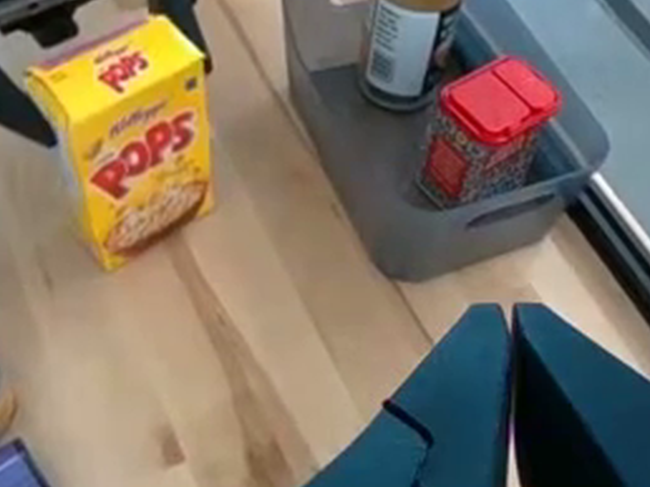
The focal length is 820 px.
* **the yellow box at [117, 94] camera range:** 363 mm
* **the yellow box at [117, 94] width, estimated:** 72 mm
